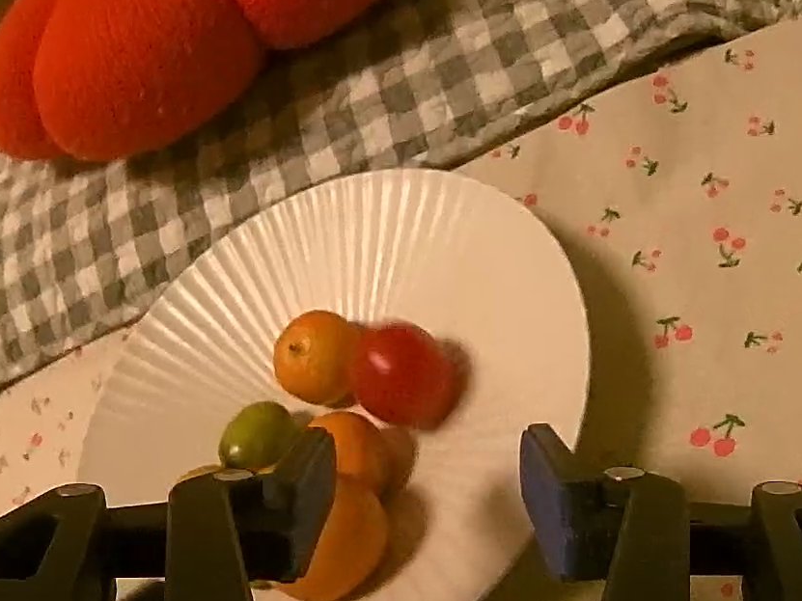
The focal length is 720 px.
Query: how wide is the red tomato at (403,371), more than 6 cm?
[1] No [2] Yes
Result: 1
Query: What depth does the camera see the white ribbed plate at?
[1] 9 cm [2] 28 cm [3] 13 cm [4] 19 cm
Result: 2
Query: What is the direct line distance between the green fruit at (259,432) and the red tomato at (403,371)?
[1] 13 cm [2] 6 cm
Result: 2
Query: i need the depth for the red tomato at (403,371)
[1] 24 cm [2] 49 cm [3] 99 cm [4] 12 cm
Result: 1
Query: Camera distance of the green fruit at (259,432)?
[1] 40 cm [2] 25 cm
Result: 2
